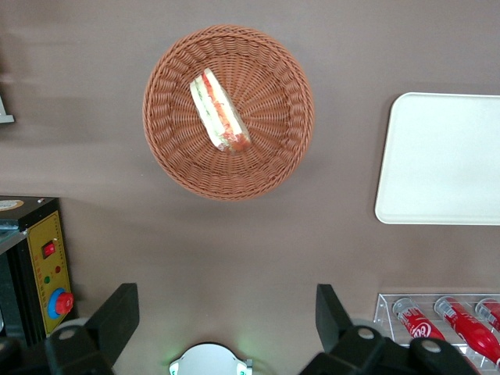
[request] the basket seen at (173,149), width
[A] 507 millimetres
[B] 290 millimetres
[C] 166 millimetres
[reply] [B] 290 millimetres
[request] Give the 3D distance separating the bare tray seen at (437,160) and the basket seen at (173,149).
[A] 1638 millimetres
[B] 524 millimetres
[C] 926 millimetres
[reply] [B] 524 millimetres
